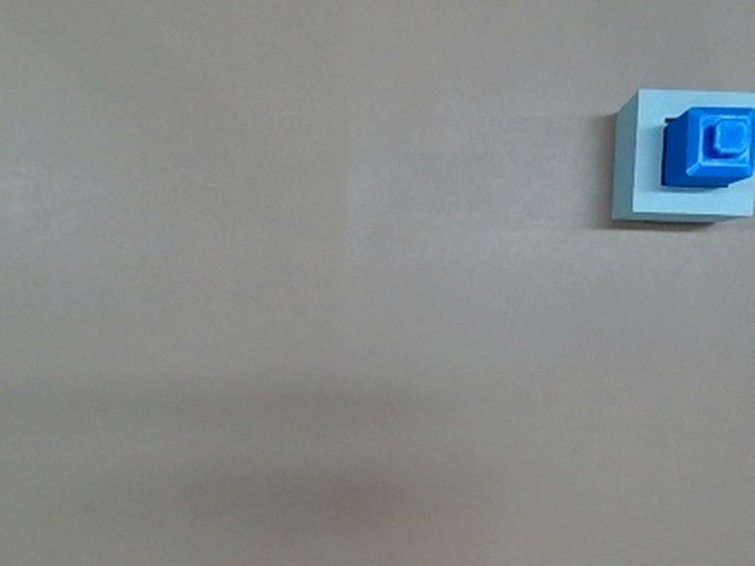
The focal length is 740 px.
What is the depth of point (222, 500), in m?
0.658
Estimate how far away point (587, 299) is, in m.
0.635
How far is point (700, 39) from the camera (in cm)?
61.1
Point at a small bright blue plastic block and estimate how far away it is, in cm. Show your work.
Position in the image: (711, 129)
Edge pixels: (684, 220), (688, 92)
Size in the image = √((688 − 684)² + (220 − 92)²) = 128 px
Physical size ≈ 9.4 cm
Distance = focal length × physical size / size in the image = 740 × 9.4 / 128 = 54.3 cm
